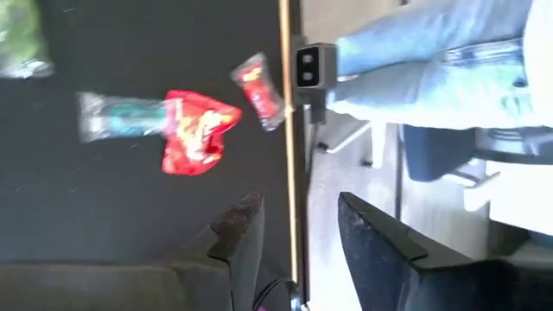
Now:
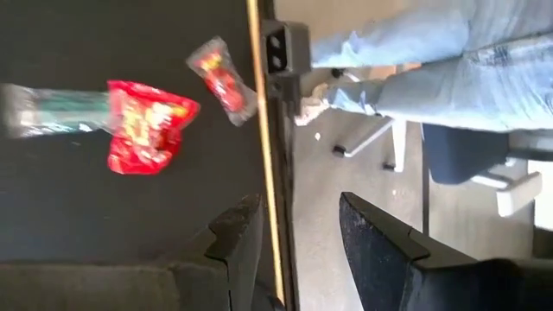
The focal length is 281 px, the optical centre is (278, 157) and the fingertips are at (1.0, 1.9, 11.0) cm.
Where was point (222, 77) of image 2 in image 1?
[259, 88]
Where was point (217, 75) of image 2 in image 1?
[255, 86]
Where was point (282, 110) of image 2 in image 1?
[306, 117]
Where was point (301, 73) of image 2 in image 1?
[329, 88]
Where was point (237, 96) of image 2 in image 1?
[270, 104]
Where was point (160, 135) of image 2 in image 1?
[207, 139]
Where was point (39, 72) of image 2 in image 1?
[106, 79]
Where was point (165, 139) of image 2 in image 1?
[210, 143]
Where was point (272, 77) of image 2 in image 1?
[300, 88]
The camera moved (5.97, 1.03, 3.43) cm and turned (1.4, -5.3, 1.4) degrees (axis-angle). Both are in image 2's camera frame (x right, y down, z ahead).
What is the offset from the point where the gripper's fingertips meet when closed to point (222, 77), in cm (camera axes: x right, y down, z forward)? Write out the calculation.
Match in image 1: (259, 88)
Lens distortion: small
Corrected for the turn = (259, 88) rotated by (-1.4, 5.3, -1.4) degrees = (283, 96)
Disparity in x = 283 - 222 = 61 px
Pixels from centre = 283 - 278 = 5 px
Depth = (focal length * move right - pixels from centre * move ahead) / disparity = (281 * 5.97 - 5 * 3.43) / 61 = (1677.57 - 17.15) / 61 = 1660.42 / 61 = 27.2 cm
Right of the camera = (x - centre x) * depth / focal length = (222 - 278) * 27.2 / 281 = -5.4 cm
Down from the camera = (y - centre y) * depth / focal length = (77 - 157) * 27.2 / 281 = -7.7 cm
Offset = (right, down, depth) - fingertips = (-5.4, -7.7, 27.2) - (1.0, 1.9, 11.0) = (-6.4, -9.6, 16.2) cm
Between the fingers? no
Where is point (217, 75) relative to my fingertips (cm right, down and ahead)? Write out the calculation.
Match in image 1: (255, 86)
Lens distortion: small
Corrected for the turn = (255, 86) rotated by (-1.4, 5.3, -1.4) degrees = (279, 94)
Disparity in x = 279 - 217 = 62 px
Pixels from centre = 279 - 278 = 1 px
Depth = (focal length * move right - pixels from centre * move ahead) / disparity = (281 * 5.97 - 1 * 3.43) / 62 = (1677.57 - 3.43) / 62 = 1674.14 / 62 = 27.0 cm
Right of the camera = (x - centre x) * depth / focal length = (217 - 278) * 27.0 / 281 = -5.9 cm
Down from the camera = (y - centre y) * depth / focal length = (75 - 157) * 27.0 / 281 = -7.9 cm
Offset = (right, down, depth) - fingertips = (-5.9, -7.9, 27.0) - (1.0, 1.9, 11.0) = (-6.9, -9.8, 16.0) cm
Between the fingers? no
